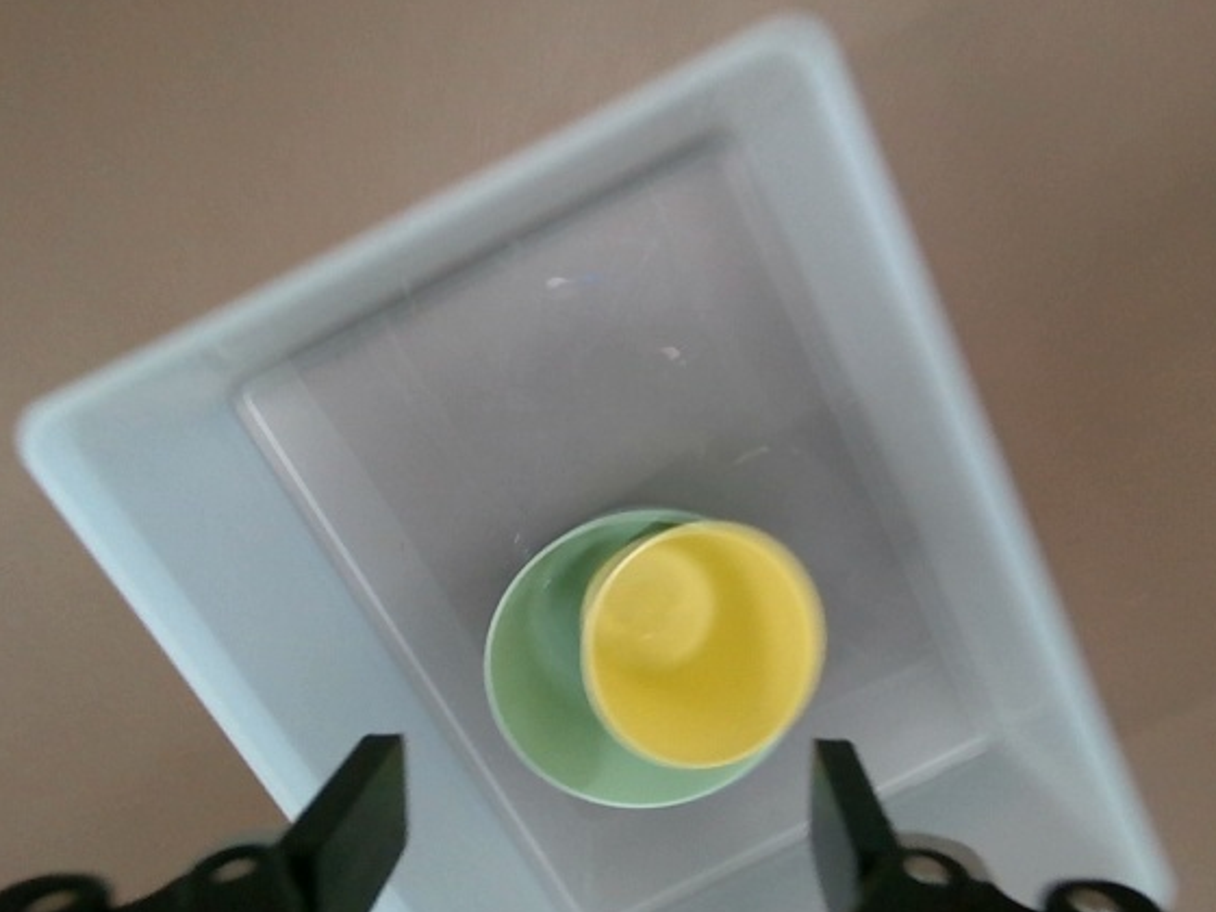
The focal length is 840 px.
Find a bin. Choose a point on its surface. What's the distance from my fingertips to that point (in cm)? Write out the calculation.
Where the fingertips would meet: at (609, 766), depth ≈ 16.4 cm
Bin: at (181, 483), depth ≈ 27.0 cm
Ahead = object depth - fingertip depth = 27.0 - 16.4 = 10.6 cm
Right of the fingertips ≈ -14.5 cm
Down from the fingertips ≈ -5.1 cm
Distance = √(ahead² + right² + down²) = √(10.6² + (-14.5)² + (-5.1)²) = 18.7 cm
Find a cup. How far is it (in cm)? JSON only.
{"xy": [704, 641], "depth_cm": 32.9}
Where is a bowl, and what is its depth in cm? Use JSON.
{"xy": [530, 678], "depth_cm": 33.7}
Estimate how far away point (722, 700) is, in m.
0.297
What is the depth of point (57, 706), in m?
0.346
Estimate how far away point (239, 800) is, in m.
0.362
